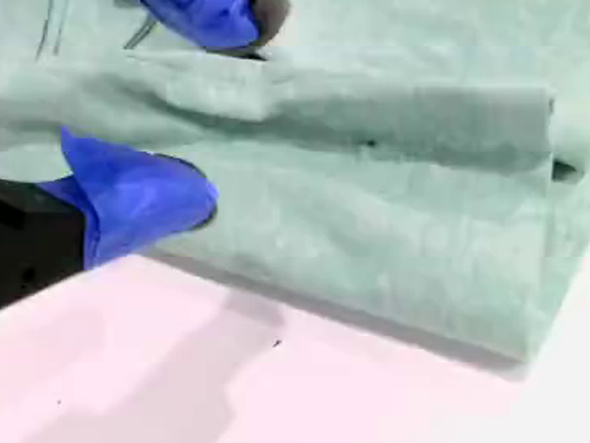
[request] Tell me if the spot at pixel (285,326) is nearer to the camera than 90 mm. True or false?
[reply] false
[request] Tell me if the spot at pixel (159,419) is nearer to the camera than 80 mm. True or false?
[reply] false
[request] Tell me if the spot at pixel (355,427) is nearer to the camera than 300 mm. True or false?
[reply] true
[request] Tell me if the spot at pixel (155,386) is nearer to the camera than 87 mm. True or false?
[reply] false
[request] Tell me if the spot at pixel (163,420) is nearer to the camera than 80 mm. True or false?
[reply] false
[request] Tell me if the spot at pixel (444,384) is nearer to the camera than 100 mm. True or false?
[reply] false
